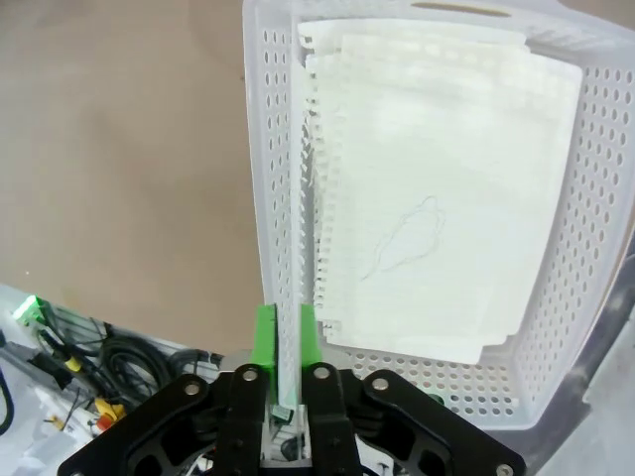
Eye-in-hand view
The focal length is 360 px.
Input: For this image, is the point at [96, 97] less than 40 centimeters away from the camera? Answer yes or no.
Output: Yes
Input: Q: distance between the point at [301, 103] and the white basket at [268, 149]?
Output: Estimated: 5.5 centimeters.
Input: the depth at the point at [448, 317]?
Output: 28.4 centimeters.
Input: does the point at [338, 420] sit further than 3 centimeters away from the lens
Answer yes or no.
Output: Yes
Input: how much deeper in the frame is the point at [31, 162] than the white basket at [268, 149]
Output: 12.8 centimeters behind.
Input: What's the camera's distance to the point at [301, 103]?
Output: I'd estimate 22.3 centimeters.
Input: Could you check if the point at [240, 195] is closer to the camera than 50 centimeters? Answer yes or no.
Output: Yes
